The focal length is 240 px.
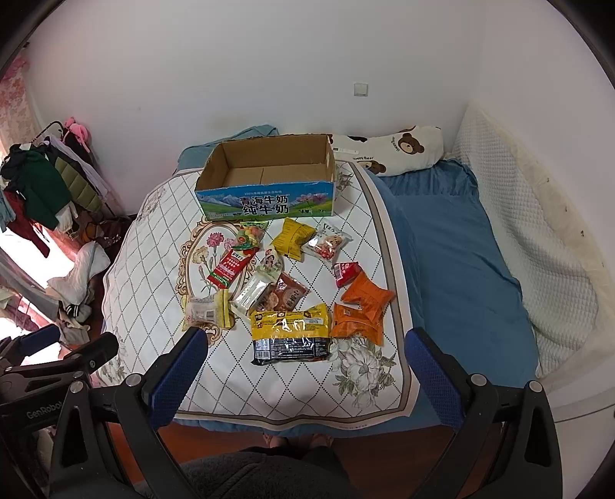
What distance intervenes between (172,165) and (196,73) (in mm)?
786

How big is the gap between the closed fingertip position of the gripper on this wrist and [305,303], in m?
0.376

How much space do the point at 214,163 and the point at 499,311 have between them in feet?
3.883

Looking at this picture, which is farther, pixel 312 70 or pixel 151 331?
pixel 312 70

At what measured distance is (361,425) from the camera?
430 mm

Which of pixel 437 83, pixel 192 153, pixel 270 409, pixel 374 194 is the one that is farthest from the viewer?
pixel 192 153

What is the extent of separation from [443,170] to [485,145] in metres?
0.332

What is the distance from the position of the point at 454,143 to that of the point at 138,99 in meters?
2.184

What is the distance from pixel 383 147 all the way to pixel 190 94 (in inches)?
49.50

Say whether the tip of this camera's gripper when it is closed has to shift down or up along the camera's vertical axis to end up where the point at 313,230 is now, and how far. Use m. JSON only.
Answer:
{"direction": "up", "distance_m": 0.106}

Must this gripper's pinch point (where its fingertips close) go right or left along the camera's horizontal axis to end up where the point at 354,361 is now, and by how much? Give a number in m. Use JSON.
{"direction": "right", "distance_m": 0.094}

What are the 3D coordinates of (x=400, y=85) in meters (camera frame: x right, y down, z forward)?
(0.548, -1.030, 1.036)

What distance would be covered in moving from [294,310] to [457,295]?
2.241ft

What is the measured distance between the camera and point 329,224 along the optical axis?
0.568 metres

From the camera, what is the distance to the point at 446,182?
3.721 feet

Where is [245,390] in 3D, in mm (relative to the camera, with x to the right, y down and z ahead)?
(-127, 269, 427)

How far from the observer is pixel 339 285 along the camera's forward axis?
1.682 ft

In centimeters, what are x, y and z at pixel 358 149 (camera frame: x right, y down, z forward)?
(30.5, -65.7, 127.4)

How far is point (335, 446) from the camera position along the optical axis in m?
0.891

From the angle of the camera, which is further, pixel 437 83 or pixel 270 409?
pixel 437 83

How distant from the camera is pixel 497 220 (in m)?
0.951

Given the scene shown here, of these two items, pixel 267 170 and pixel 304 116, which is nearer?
pixel 267 170

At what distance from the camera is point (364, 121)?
127.2 centimetres

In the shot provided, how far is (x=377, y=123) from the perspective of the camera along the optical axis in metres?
1.271

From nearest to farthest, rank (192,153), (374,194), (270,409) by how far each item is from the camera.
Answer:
(270,409), (374,194), (192,153)

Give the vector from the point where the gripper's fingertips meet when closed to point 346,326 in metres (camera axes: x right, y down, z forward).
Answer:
(0.076, 0.093, 0.324)

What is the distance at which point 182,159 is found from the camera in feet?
4.561
